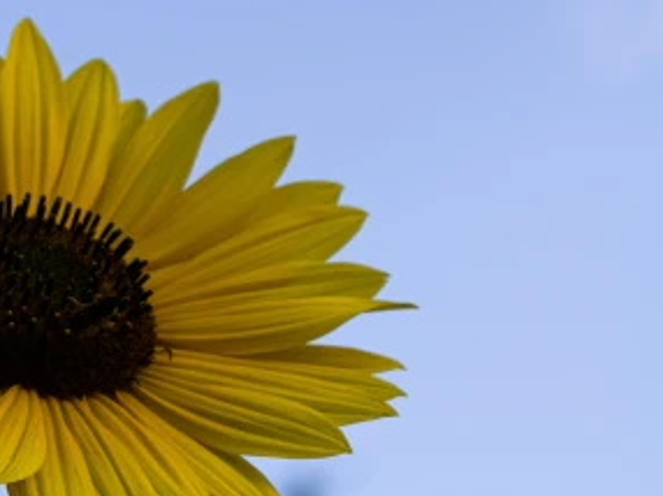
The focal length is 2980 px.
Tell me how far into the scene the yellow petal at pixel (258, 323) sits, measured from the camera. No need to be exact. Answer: Approximately 456mm.
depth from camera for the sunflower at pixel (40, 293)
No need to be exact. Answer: Approximately 436mm.
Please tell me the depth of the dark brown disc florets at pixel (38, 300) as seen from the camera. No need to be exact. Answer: Approximately 435mm.
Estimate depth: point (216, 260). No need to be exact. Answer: Approximately 473mm.
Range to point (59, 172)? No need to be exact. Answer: Approximately 482mm.
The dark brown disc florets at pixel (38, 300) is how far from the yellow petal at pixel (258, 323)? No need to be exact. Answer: Approximately 39mm.
